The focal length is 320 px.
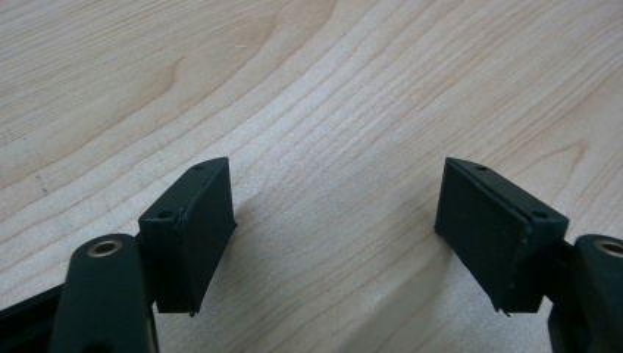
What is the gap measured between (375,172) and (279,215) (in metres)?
0.036

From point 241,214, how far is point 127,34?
0.349 ft

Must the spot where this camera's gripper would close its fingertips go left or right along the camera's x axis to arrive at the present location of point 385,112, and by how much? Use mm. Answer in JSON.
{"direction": "right", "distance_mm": 19}

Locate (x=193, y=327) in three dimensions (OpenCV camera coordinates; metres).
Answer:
(-0.033, 0.043, 0.089)

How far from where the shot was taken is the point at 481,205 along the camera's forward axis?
0.244 ft

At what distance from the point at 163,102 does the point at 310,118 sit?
0.194ft

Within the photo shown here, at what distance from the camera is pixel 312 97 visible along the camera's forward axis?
128 mm

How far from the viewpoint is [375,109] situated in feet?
0.410

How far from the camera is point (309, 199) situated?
0.107 m

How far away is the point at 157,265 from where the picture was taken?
0.211ft

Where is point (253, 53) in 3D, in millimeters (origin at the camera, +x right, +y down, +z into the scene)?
(-25, -54, 139)

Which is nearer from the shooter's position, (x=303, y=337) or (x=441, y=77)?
(x=303, y=337)

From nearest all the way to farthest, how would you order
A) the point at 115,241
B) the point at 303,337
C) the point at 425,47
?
the point at 115,241 → the point at 303,337 → the point at 425,47

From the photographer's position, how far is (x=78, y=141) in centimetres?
11.8

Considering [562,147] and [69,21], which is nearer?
[562,147]

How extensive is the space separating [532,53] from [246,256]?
148 millimetres

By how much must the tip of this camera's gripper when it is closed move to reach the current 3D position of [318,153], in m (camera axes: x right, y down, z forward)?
(-0.008, -0.015, 0.003)

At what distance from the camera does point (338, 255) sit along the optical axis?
0.098 meters

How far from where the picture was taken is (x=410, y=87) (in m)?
0.130

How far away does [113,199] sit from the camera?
0.107 metres

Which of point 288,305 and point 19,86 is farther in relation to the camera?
point 19,86

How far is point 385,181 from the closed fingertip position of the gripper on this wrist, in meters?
0.016

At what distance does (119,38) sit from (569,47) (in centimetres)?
20.3

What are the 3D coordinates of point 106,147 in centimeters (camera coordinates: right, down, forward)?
(-7.5, -1.0, 11.6)

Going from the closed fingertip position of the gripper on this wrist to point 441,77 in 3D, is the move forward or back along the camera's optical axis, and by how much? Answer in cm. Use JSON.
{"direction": "forward", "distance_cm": 2.1}

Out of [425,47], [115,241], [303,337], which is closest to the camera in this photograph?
[115,241]

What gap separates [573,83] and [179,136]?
0.161m
